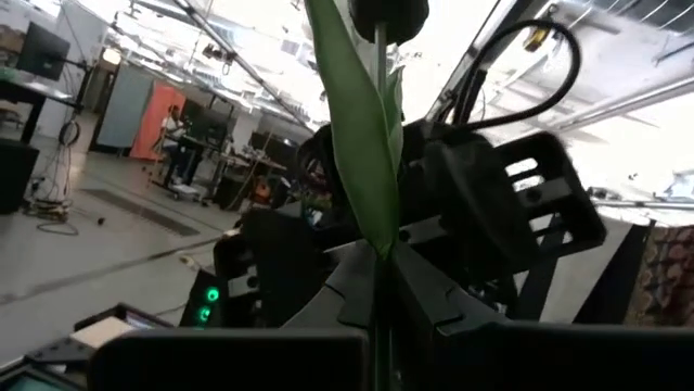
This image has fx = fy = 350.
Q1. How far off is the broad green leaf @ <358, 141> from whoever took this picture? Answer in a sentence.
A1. The depth at the broad green leaf @ <358, 141> is 0.10 metres.

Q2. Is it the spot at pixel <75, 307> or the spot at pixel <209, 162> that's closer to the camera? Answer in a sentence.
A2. Depth-wise, of the spot at pixel <75, 307> and the spot at pixel <209, 162>, the nearer is the spot at pixel <75, 307>.

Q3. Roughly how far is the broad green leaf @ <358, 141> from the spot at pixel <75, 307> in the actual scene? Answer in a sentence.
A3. The broad green leaf @ <358, 141> and the spot at pixel <75, 307> are 2.60 metres apart.

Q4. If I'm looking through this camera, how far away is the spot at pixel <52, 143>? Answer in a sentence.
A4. In camera coordinates, the spot at pixel <52, 143> has a depth of 3.64 metres.

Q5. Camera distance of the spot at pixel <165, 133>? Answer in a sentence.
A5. The distance from the camera to the spot at pixel <165, 133> is 5.07 metres.

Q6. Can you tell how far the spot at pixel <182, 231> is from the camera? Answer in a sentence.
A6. The camera is separated from the spot at pixel <182, 231> by 3.99 metres.

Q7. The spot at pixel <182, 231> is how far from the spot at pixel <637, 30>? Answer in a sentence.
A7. The real-world distance between the spot at pixel <637, 30> and the spot at pixel <182, 231> is approximately 4.43 metres.

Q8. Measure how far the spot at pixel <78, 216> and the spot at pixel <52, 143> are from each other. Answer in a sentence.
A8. The Euclidean distance from the spot at pixel <78, 216> to the spot at pixel <52, 143> measures 0.96 metres.

